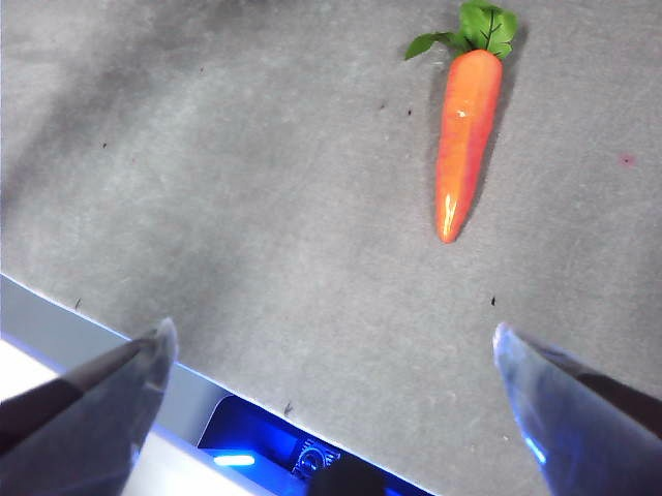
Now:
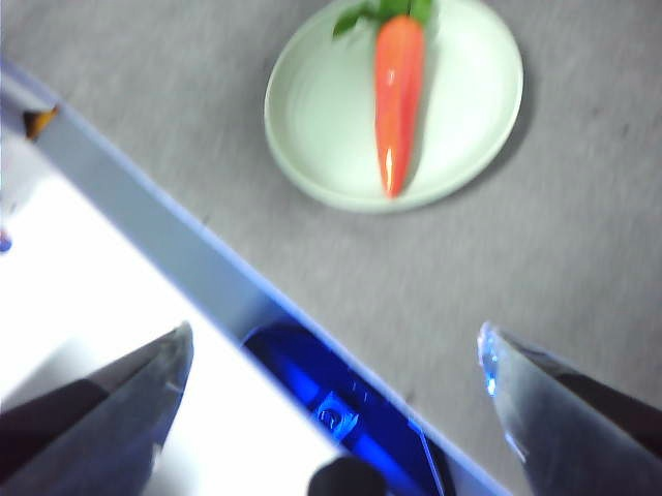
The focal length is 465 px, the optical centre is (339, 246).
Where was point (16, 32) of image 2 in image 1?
out of view
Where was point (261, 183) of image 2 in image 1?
[121, 254]
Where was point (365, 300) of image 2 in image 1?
[232, 329]
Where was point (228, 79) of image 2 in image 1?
[75, 170]
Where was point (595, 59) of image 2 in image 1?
[371, 64]
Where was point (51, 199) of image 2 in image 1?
out of view
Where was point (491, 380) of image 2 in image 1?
on the gripper
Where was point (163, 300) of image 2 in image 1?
hidden
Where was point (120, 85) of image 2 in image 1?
out of view
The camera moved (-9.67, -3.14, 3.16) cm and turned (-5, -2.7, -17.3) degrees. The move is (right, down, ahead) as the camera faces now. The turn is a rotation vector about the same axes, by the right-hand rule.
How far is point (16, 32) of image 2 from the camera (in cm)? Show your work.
In image 1: out of view, so can't triangulate
Depth ≈ 51.6 cm
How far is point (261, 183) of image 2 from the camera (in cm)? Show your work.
In image 1: (121, 254)
Lens distortion: small
With the camera's turn undone = (121, 254) rotated by (5, 2.7, 17.3) degrees = (159, 153)
Parallax in x = 159 - 261 = -102 px
Pixels from centre = 159 - 339 = -180 px
Depth = (focal length * move right - pixels from centre * move ahead) / parallax = (465 * (-9.67) - (-180) * 3.16) / (-102) = (-4496.55 - (-568.8)) / (-102) = -3927.75 / (-102) = 38.5 cm
